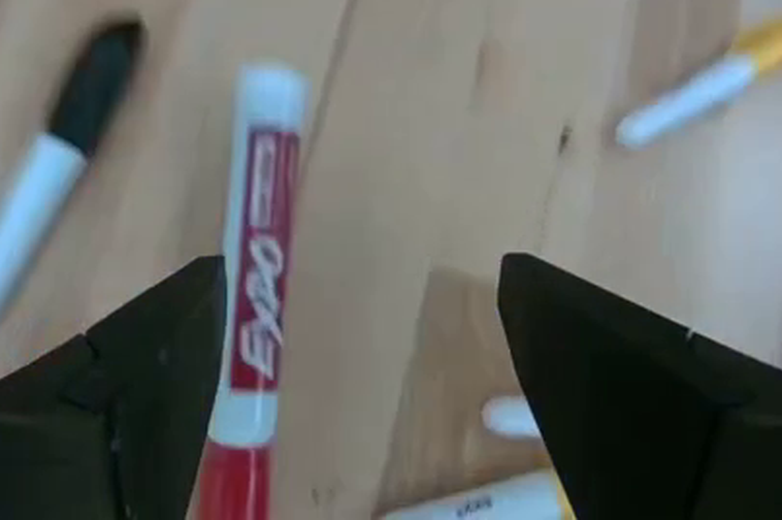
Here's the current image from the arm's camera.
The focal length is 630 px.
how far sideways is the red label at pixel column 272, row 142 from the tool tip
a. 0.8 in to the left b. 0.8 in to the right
a
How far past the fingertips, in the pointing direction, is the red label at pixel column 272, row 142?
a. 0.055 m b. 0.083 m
a
